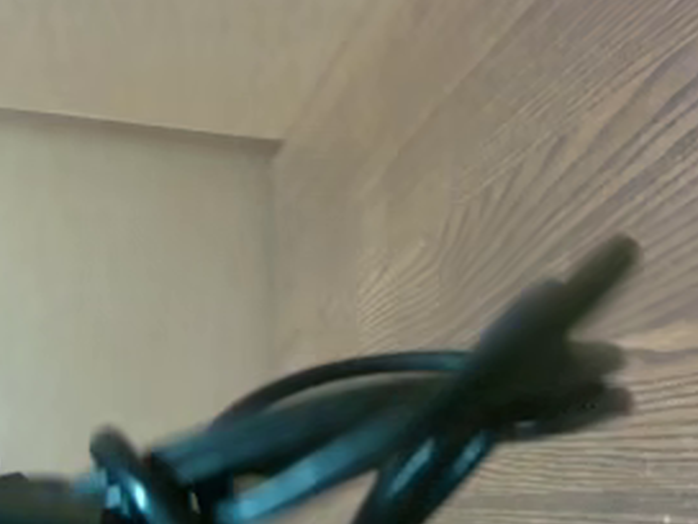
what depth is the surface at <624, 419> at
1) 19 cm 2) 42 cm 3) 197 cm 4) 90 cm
2
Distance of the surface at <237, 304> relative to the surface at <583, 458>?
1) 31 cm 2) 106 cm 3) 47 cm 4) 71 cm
4
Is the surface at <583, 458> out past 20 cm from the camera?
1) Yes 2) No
1
